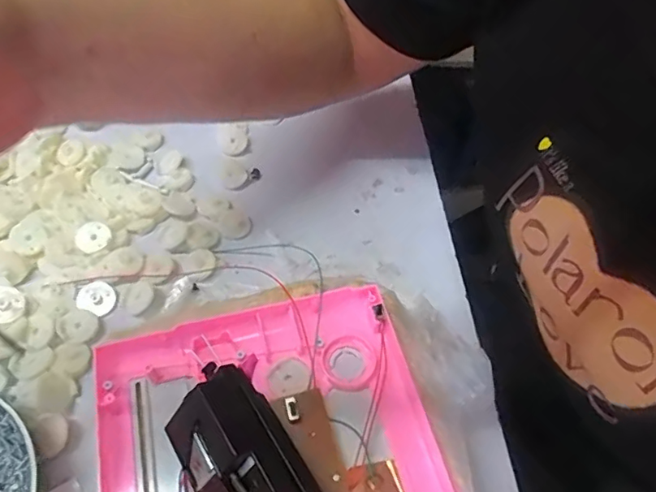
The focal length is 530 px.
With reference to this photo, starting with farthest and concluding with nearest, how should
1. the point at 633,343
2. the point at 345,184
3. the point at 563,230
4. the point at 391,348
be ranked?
the point at 345,184 → the point at 391,348 → the point at 563,230 → the point at 633,343

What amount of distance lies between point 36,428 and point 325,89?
0.856 feet

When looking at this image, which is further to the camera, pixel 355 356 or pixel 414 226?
pixel 414 226

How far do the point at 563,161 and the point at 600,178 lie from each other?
0.92 inches

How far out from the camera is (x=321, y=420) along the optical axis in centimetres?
27.9

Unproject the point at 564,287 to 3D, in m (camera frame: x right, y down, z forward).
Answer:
(0.109, 0.019, 0.244)

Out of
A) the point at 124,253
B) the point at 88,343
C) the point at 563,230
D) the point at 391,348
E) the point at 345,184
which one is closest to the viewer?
the point at 563,230

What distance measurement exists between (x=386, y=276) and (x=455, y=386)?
101 millimetres

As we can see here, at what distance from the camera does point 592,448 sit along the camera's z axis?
12.26 inches

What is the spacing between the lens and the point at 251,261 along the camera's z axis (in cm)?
37.9

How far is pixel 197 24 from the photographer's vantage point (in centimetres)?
25.3

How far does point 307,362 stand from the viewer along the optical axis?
0.305 metres

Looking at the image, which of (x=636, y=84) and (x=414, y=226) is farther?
(x=414, y=226)

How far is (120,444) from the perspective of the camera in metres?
0.275

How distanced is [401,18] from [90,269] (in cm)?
25.5

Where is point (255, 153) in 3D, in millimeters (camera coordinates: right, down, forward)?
(-59, -75, 437)

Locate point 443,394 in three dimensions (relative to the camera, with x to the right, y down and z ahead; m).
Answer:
(0.064, 0.082, 0.294)

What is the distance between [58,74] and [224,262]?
0.193m

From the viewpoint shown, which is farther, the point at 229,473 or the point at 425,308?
the point at 425,308

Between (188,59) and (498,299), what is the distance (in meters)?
0.271

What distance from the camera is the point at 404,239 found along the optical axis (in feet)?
1.298

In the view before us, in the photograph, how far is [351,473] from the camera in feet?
0.878

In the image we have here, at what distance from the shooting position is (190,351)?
11.88 inches
